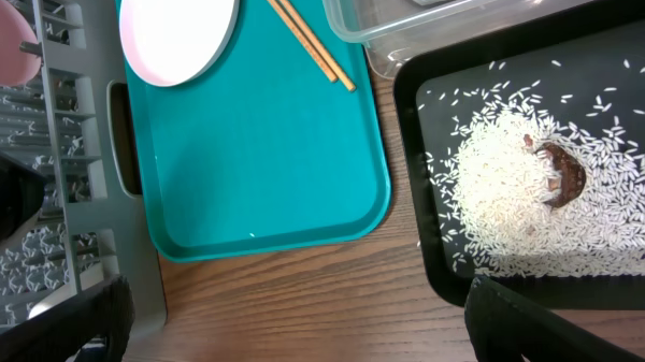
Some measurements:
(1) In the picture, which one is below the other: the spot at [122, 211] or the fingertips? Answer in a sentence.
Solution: In the picture, the fingertips are below the spot at [122, 211].
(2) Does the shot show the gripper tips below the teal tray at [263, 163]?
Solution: Yes.
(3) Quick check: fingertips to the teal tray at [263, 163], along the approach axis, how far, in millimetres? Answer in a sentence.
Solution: The forward offset of the teal tray at [263, 163] from the gripper's fingertips along the gripper's axis is 266mm.
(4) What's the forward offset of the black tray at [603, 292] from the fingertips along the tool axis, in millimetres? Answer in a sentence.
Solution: Along the tool axis, the black tray at [603, 292] sits beyond the tool tip by 107mm.
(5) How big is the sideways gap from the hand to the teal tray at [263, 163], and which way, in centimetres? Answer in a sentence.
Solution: The sideways correction needed to align the end effector with the teal tray at [263, 163] is 3.8cm to the left.
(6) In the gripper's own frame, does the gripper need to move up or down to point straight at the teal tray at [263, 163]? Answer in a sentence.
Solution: To aim directly at the teal tray at [263, 163], the end effector must shift, in its own frame, down.
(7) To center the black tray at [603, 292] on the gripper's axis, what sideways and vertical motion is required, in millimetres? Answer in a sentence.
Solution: The in-plane displacement from the gripper axis to the black tray at [603, 292] amounts to 205mm to the right and 103mm down.
